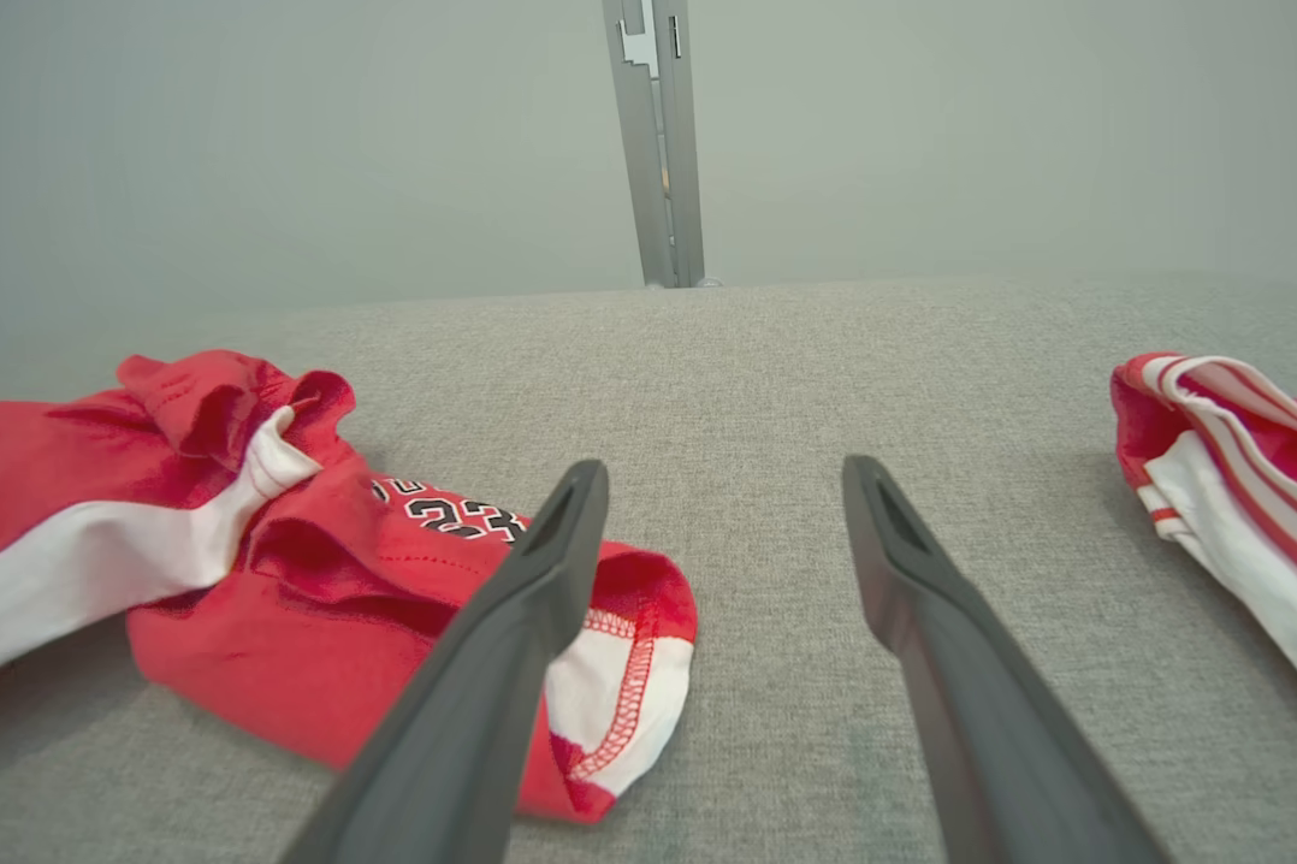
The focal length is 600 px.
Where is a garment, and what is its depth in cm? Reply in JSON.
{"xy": [295, 563], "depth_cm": 15.4}
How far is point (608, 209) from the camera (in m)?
0.66
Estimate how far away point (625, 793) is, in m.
0.14
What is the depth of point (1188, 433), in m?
0.17
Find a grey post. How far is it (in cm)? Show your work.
Pixel: (655, 142)
Endpoints: (623, 144), (695, 139)
Apparent size = √((695 − 623)² + (144 − 139)²) = 72 px
True size ≈ 7.5 cm
Depth = focal length × true size ÷ apparent size = 600 × 7.5 ÷ 72 = 62.5 cm
